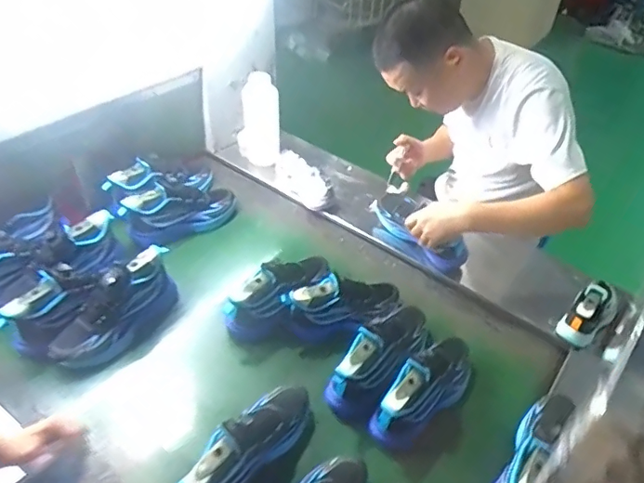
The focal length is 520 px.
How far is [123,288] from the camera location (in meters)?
1.051

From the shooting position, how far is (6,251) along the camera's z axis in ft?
3.723

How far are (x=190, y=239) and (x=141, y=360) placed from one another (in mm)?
335

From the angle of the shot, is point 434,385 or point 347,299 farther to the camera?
point 347,299

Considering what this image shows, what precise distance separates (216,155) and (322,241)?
1.420ft

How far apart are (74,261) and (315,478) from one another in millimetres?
720

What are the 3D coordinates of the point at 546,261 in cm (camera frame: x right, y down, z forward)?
(61.5, 5.5, 138.6)

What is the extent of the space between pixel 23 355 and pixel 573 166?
1.173 metres

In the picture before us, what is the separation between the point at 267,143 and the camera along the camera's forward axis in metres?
1.486

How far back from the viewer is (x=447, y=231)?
3.561ft

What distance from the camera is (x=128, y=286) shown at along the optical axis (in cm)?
105.4

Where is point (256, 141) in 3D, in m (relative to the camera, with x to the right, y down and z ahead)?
(-0.185, -0.287, 1.507)

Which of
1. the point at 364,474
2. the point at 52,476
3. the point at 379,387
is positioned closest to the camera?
the point at 52,476

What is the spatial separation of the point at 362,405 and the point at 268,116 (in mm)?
833

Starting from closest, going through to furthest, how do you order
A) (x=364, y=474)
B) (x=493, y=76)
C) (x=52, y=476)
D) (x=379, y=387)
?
(x=52, y=476)
(x=364, y=474)
(x=379, y=387)
(x=493, y=76)

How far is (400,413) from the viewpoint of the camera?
0.860 meters

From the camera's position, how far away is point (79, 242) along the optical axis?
46.28 inches

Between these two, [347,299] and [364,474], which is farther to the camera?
[347,299]

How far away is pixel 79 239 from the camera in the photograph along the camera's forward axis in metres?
1.174

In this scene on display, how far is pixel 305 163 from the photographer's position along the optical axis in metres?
1.436

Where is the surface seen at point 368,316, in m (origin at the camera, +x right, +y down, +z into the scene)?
(0.099, 0.159, 1.096)

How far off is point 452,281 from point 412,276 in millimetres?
97

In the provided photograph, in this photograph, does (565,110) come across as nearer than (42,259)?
Yes
